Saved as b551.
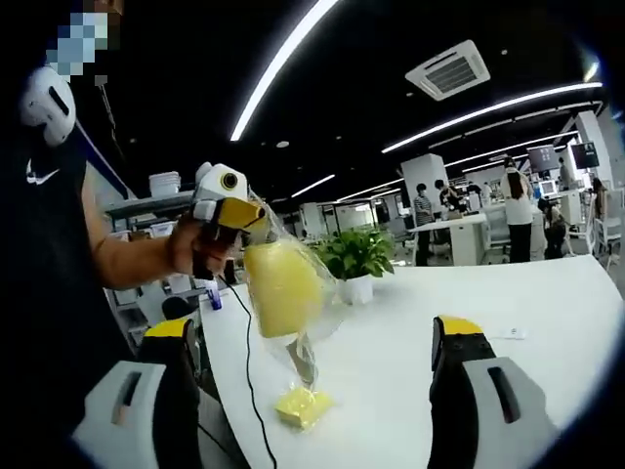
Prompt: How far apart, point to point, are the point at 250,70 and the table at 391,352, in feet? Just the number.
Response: 8.0

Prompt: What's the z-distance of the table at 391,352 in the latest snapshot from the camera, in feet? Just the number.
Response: 1.5

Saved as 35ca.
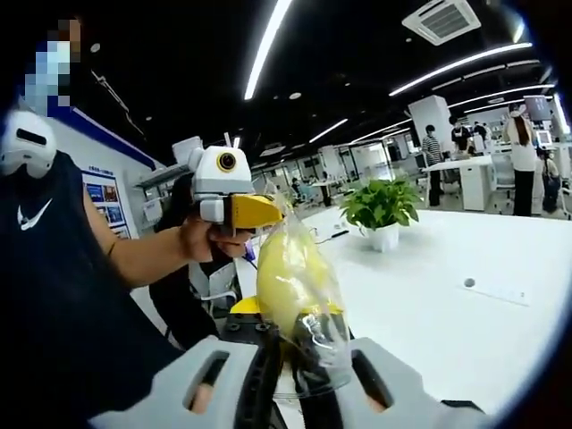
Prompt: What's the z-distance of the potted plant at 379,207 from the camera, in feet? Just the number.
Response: 2.2

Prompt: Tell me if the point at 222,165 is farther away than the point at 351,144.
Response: no

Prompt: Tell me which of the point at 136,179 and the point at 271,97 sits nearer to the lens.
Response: point at 136,179

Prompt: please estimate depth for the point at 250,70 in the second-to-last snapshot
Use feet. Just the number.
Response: 5.2

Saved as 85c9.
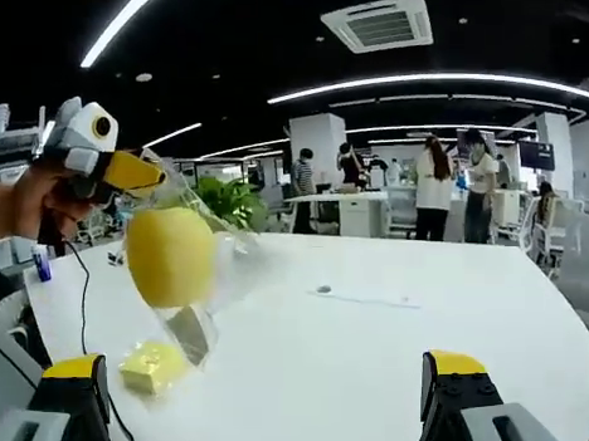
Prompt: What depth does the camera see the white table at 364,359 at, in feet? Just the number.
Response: 1.2

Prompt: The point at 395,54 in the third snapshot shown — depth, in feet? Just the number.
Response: 9.4

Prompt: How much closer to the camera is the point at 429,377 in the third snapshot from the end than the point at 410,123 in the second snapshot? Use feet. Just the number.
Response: 13.3

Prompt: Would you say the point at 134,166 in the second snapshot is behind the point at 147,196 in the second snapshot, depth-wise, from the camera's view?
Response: no

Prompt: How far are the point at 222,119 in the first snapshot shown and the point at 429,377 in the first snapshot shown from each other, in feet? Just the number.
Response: 10.2

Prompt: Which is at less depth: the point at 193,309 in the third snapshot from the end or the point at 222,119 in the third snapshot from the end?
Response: point at 193,309 in the third snapshot from the end

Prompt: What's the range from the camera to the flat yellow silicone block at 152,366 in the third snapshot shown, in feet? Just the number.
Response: 1.0

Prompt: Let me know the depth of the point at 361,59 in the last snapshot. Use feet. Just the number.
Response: 10.1

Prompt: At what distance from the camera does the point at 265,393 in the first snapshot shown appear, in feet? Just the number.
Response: 1.2

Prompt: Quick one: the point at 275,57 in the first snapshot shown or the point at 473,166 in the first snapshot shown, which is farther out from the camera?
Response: point at 473,166 in the first snapshot shown

